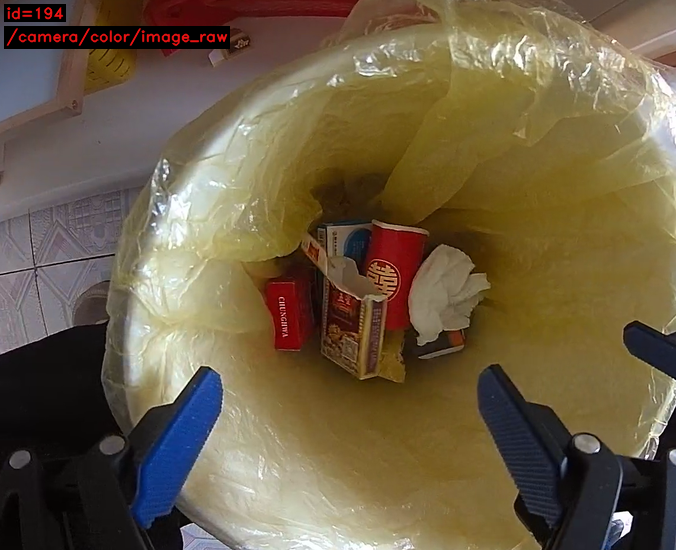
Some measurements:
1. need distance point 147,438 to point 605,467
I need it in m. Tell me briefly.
That's roughly 0.102 m.
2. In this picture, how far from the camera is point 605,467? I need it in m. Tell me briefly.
0.051 m, roughly.
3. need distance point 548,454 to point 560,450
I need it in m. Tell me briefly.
~0.003 m
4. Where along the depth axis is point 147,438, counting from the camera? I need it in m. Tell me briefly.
I'd estimate 0.072 m.
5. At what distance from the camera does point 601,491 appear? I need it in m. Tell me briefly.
Close to 0.045 m.
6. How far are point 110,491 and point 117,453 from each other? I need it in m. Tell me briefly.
About 0.013 m.
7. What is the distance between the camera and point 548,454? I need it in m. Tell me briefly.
0.062 m, roughly.
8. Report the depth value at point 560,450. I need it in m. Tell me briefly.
The camera is 0.062 m from point 560,450.
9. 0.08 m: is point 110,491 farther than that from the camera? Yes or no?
No.
